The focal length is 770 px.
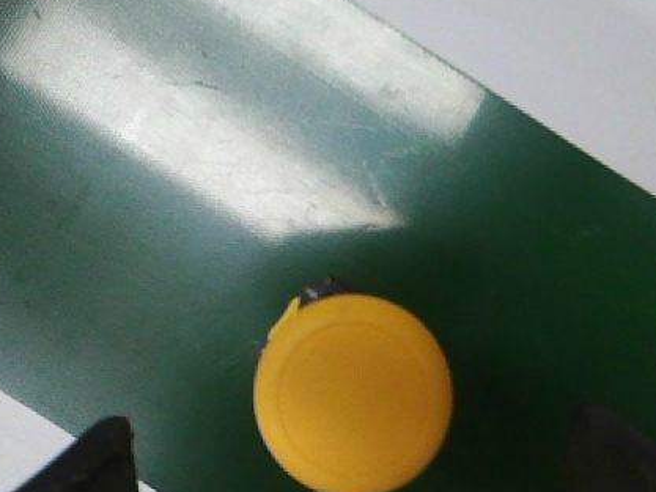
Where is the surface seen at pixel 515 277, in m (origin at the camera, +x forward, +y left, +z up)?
(0.222, -0.054, -0.009)

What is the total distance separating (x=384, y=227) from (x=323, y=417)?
87mm

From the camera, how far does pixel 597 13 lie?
0.949 ft

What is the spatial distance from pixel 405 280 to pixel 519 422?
0.05 meters

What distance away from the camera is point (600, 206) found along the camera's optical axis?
222mm

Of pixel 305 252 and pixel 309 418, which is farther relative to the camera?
pixel 305 252

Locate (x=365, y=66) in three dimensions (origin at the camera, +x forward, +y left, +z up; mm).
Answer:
(225, -11, 52)

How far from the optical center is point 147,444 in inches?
8.84

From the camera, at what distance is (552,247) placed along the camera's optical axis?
222mm

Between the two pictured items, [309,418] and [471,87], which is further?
[471,87]

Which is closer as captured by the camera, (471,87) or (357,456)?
(357,456)

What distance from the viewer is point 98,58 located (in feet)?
0.75

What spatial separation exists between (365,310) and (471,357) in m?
0.08

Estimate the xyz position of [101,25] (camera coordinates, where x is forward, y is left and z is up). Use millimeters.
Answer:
(228, 65, 64)

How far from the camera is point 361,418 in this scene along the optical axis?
0.481 feet

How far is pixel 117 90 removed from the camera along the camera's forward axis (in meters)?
0.23

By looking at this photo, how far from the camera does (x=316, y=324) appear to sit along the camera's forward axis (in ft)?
0.49

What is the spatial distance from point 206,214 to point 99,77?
0.05m

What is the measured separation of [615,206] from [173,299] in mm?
130

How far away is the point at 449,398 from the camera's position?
151mm
